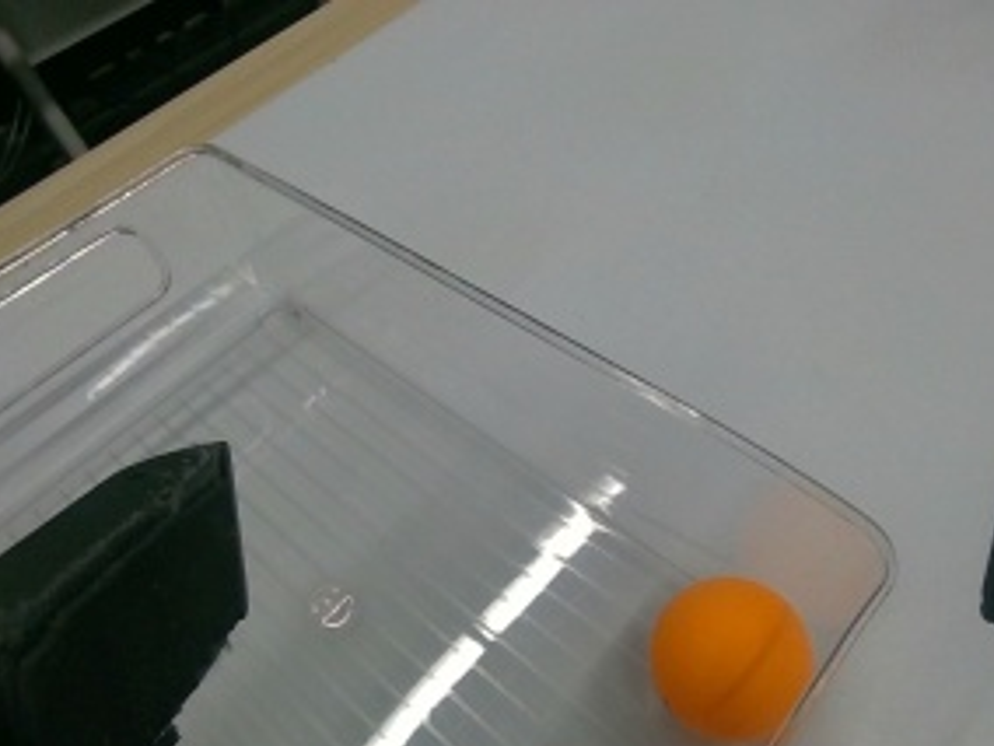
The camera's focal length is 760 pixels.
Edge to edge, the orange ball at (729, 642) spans 3.7 centimetres.
